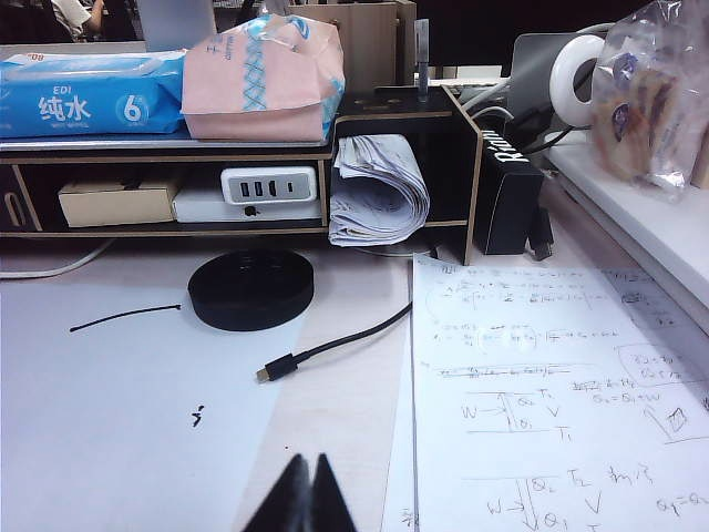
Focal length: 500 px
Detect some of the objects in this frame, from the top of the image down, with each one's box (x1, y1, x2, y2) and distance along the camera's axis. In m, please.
1. bread in plastic bag: [592, 0, 709, 198], 0.428 m
2. pink tissue pack: [182, 16, 345, 142], 0.383 m
3. white tape roll: [549, 35, 605, 127], 0.508 m
4. blue wet wipes pack: [0, 52, 184, 137], 0.387 m
5. black box: [473, 130, 543, 255], 0.435 m
6. white power strip: [220, 166, 317, 205], 0.416 m
7. beige cardboard box: [59, 177, 178, 227], 0.425 m
8. black round puck: [188, 249, 314, 331], 0.405 m
9. white handwritten paper: [413, 256, 709, 532], 0.312 m
10. white handwritten paper: [1, 256, 302, 532], 0.312 m
11. black USB cable: [256, 303, 412, 382], 0.331 m
12. white handwritten paper: [381, 335, 417, 532], 0.248 m

